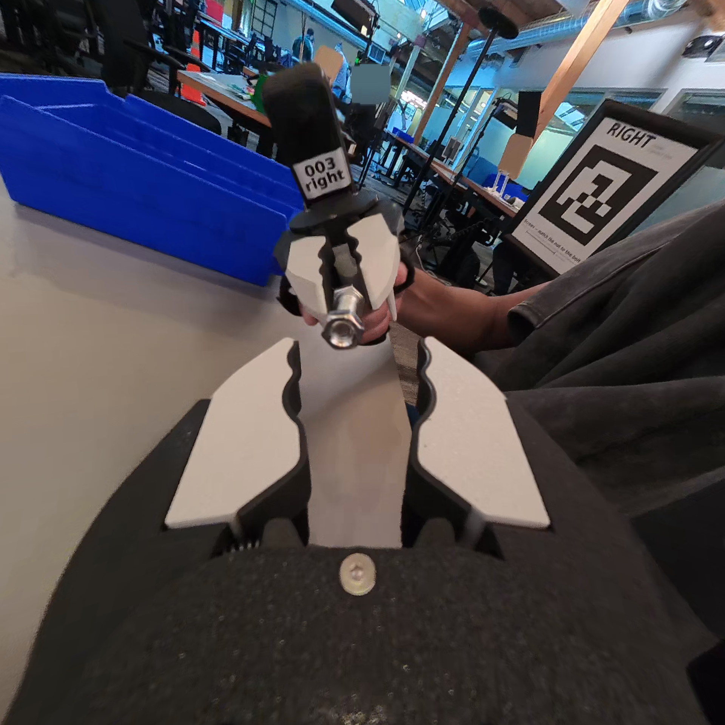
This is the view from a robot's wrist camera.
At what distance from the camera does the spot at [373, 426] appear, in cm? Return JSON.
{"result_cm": 30.6}
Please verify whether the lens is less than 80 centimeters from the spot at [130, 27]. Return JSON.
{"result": false}
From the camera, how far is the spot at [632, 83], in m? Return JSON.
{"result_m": 3.645}
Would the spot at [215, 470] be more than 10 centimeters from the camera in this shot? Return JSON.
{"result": false}
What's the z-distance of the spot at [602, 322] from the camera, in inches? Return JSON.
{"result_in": 13.0}
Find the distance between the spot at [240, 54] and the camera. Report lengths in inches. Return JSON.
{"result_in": 172.7}
